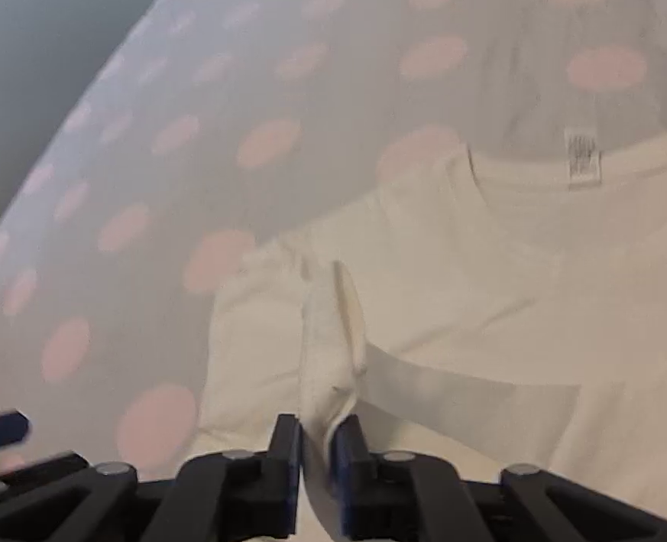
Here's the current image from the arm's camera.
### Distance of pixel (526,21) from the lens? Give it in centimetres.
Close to 52.4 centimetres.

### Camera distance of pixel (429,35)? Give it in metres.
The camera is 0.577 metres from pixel (429,35).

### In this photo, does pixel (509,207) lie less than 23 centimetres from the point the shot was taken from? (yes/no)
No.

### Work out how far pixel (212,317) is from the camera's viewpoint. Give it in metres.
The depth is 0.448 metres.

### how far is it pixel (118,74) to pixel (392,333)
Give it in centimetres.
Best guess: 87.3 centimetres.

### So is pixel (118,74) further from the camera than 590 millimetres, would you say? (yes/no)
Yes.

